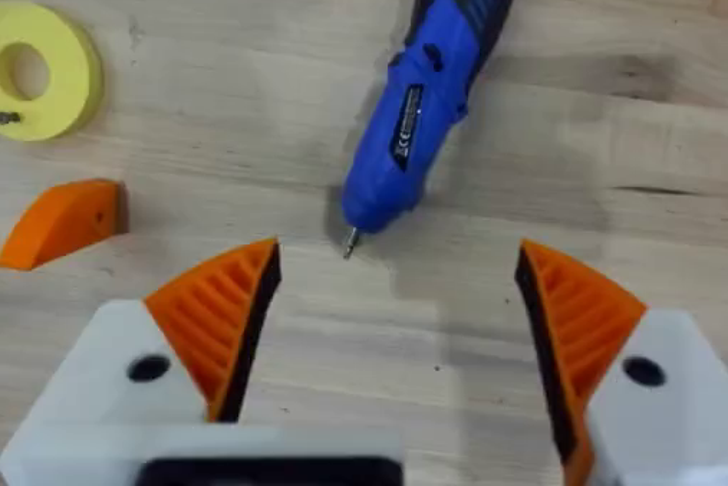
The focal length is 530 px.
1. What's the minimum gripper opening that fits around the small orange block (metres)? No need to be exact. Answer in JSON.
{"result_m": 0.04}
2. depth of the small orange block
In metres, please. No need to be exact. Answer in JSON.
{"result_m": 0.31}
3. Please estimate the real-world length of the small orange block, taking its longest visible dimension. In metres, please. No need to be exact. Answer in JSON.
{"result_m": 0.09}
4. Could you work out the distance between the blue screwdriver at (420, 99) and the small orange block at (65, 223) (metres)? No need to be exact. Answer in JSON.
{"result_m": 0.22}
5. how far away is the blue screwdriver from the camera in this shot
In metres, please. No need to be exact. Answer in JSON.
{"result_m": 0.31}
